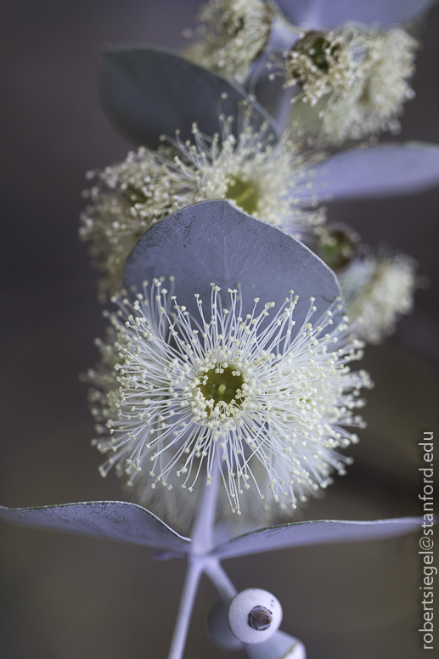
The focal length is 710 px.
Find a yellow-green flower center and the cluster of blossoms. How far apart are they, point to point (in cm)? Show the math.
Yellow-green flower center: at (222, 385), depth ≈ 7.8 cm
Cluster of blossoms: at (225, 395), depth ≈ 7.7 cm
Offset in the image plane ≈ 0.1 cm
Depth offset = 7.8 - 7.7 = 0.1 cm
Straight-line distance = √(offset in the image plane² + depth offset²) = √(0.1² + 0.1²) = 0.1 cm
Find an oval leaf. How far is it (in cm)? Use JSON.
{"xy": [230, 260], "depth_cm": 7.5}
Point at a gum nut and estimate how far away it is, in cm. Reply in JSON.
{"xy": [254, 616], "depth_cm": 7.5}
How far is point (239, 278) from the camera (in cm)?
7.7
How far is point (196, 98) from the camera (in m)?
0.09
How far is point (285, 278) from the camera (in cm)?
7.6
